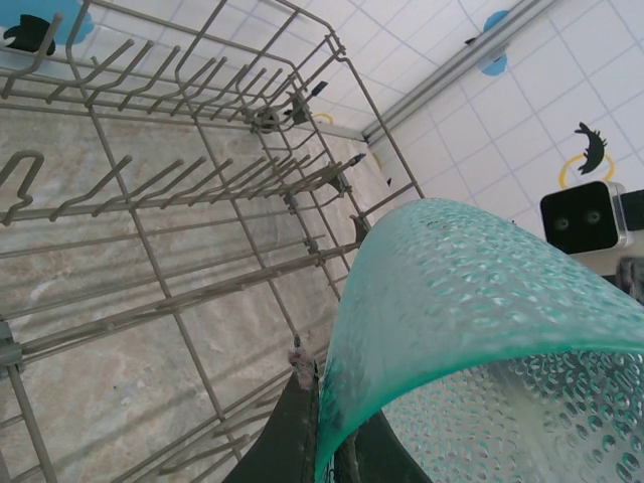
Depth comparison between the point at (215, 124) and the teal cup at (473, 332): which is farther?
Probably the point at (215, 124).
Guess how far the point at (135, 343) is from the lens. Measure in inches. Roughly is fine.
That's 12 in.
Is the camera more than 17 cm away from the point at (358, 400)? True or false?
False
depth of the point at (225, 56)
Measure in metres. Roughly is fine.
Around 0.49 m.
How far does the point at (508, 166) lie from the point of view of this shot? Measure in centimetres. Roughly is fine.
I'd estimate 73 cm.
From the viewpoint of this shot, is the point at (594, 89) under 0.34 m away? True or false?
False
